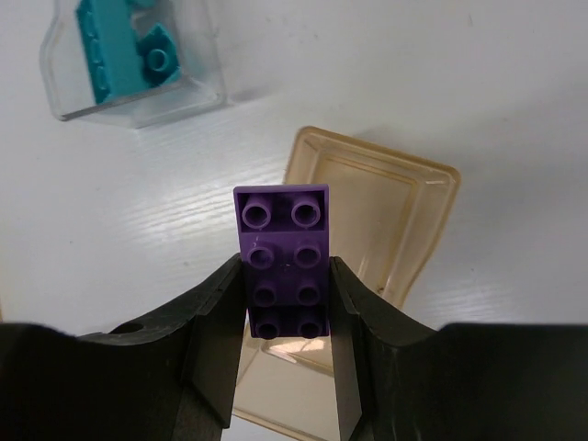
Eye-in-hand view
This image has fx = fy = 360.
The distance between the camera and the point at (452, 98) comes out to 22 cm.
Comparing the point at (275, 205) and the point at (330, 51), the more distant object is the point at (330, 51).
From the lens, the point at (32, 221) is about 28 cm away.
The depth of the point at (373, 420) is 7 cm.
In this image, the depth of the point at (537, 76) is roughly 21 cm.
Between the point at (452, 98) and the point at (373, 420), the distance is 21 cm.
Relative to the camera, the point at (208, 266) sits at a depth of 26 cm.
